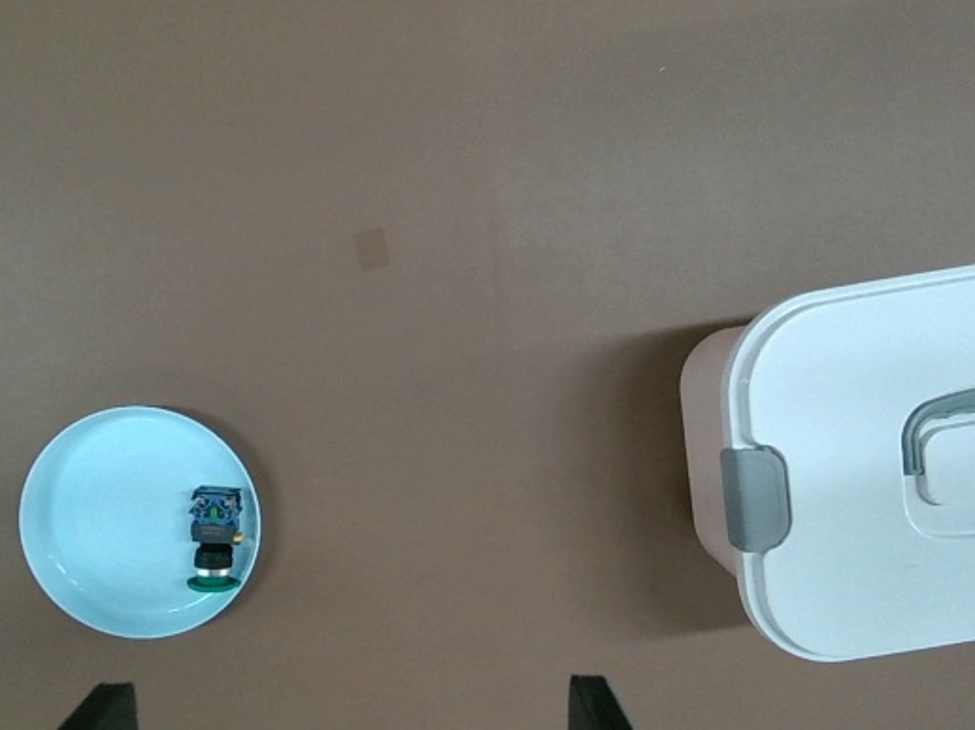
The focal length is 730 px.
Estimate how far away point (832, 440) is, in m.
0.443
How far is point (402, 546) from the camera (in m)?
0.598
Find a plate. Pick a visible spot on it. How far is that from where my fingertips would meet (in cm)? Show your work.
Where the fingertips would meet: pixel (358, 691), depth ~ 16.4 cm
Plate: pixel (106, 544), depth ~ 58.4 cm
Forward = object depth - fingertip depth = 58.4 - 16.4 = 42.0 cm
Right of the fingertips ~ -22.8 cm
Down from the fingertips ~ 4.1 cm
Total distance = sqrt(forward**2 + right**2 + down**2) = sqrt(42.0**2 + (-22.8)**2 + 4.1**2) = 48.0 cm
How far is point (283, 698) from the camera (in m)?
0.607
